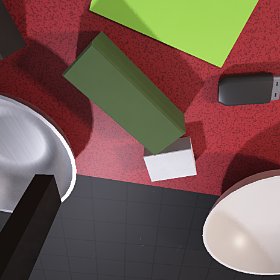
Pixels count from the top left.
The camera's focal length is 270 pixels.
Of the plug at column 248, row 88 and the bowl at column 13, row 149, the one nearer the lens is the plug.
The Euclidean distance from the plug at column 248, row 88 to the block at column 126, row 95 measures 9.3 centimeters.
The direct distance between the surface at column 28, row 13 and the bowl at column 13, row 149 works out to 12.4 centimeters.
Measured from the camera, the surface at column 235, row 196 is 27.0 centimeters away.
